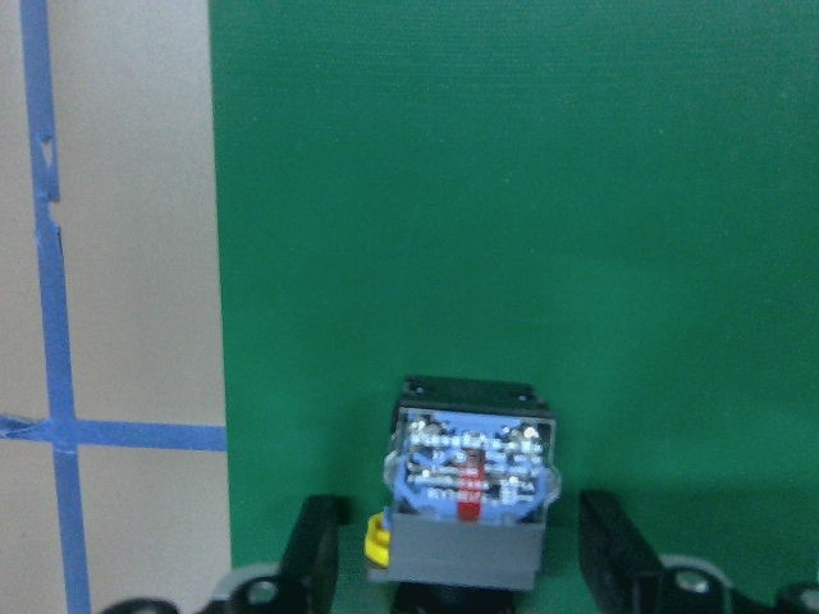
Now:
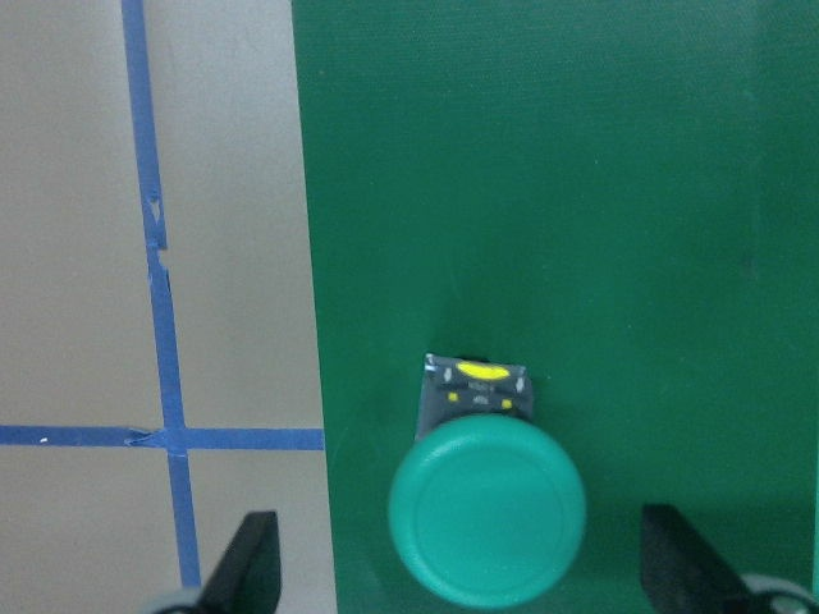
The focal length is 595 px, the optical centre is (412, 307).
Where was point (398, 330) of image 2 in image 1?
[326, 313]
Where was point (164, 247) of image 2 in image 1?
[56, 199]
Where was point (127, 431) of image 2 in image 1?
[3, 420]
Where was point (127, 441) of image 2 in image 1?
[3, 433]
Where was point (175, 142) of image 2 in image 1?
[75, 71]
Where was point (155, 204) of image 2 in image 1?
[47, 145]
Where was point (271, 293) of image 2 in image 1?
[185, 263]
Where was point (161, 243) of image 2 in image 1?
[53, 194]
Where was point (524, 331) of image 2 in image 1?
[484, 323]
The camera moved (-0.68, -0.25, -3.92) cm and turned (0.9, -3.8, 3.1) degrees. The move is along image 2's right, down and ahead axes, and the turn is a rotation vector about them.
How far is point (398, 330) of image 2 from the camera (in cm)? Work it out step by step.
Same point in image 1: (326, 313)
Lens distortion: small
Without the rotation = (326, 313) rotated by (-0.9, 3.8, -3.1) degrees = (367, 326)
Disparity in x = 367 − 398 = -31 px
Pixels from centre = 367 − 412 = -45 px
Depth = (focal length × move right − pixels from centre × move ahead) ÷ disparity = (595 × (-0.68) − (-45) × (-3.92)) ÷ (-31) = (-404.6 − 176.4) ÷ (-31) = -581 ÷ (-31) = 18.7 cm
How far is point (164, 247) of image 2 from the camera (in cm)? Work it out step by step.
Same point in image 1: (56, 199)
Lens distortion: small
Without the rotation = (56, 199) rotated by (-0.9, 3.8, -3.1) degrees = (104, 230)
Disparity in x = 104 − 164 = -60 px
Pixels from centre = 104 − 412 = -308 px
Depth = (focal length × move right − pixels from centre × move ahead) ÷ disparity = (595 × (-0.68) − (-308) × (-3.92)) ÷ (-60) = (-404.6 − 1207.36) ÷ (-60) = -1611.96 ÷ (-60) = 26.9 cm
